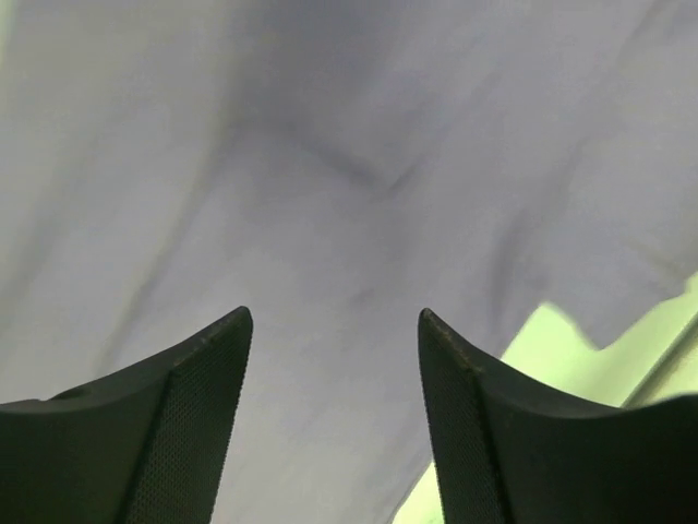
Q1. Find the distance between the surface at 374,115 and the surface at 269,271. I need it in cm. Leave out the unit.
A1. 10.9

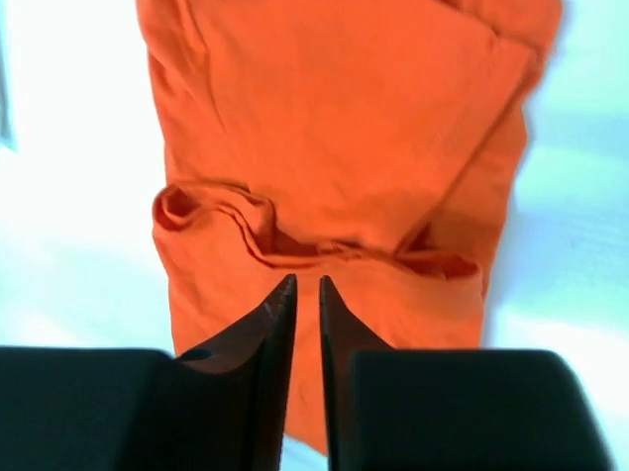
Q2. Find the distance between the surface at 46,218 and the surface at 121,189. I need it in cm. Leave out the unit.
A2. 12.8

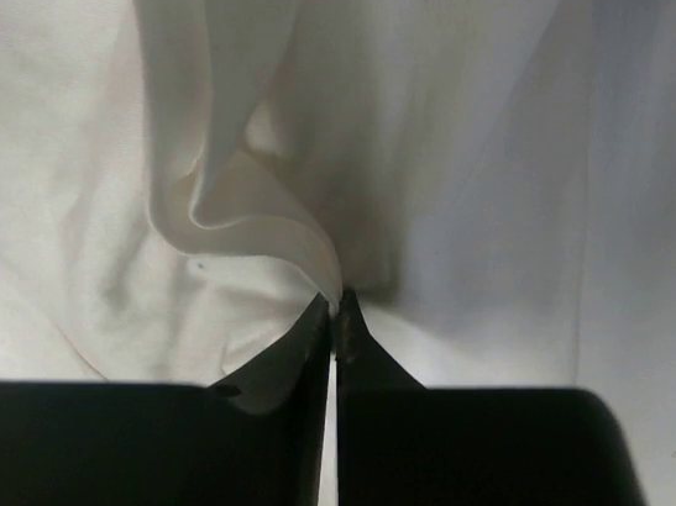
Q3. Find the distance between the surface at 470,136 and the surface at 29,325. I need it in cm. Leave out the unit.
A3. 16.2

